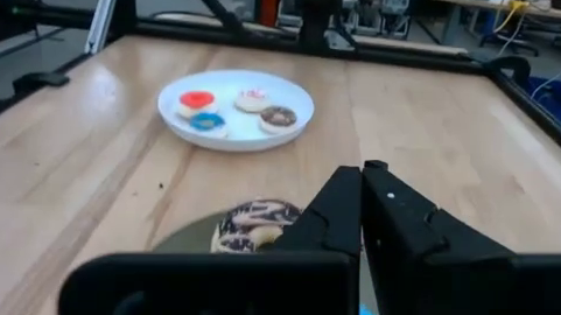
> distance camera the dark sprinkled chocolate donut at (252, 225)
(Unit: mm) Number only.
280
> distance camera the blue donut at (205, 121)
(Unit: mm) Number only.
436
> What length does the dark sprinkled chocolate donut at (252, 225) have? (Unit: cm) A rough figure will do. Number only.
7
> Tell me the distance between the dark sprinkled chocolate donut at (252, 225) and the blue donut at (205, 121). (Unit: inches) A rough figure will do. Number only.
8
